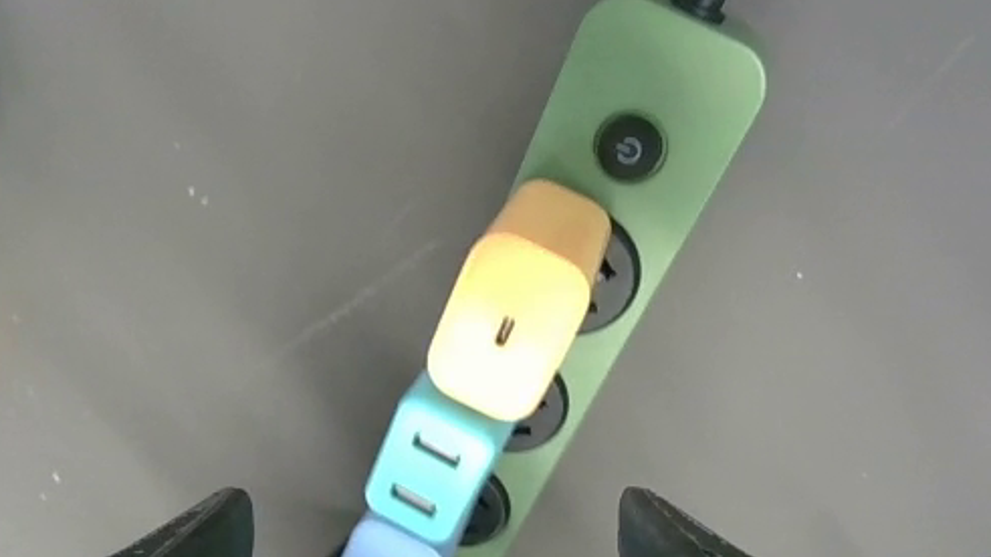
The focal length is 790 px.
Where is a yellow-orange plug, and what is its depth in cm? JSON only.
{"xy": [523, 287], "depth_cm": 16.6}
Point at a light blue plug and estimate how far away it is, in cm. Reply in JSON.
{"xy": [438, 457], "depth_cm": 19.4}
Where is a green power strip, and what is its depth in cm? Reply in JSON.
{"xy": [644, 63], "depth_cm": 18.1}
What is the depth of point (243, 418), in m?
0.31
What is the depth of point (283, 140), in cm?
24.6
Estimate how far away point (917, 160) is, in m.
0.20
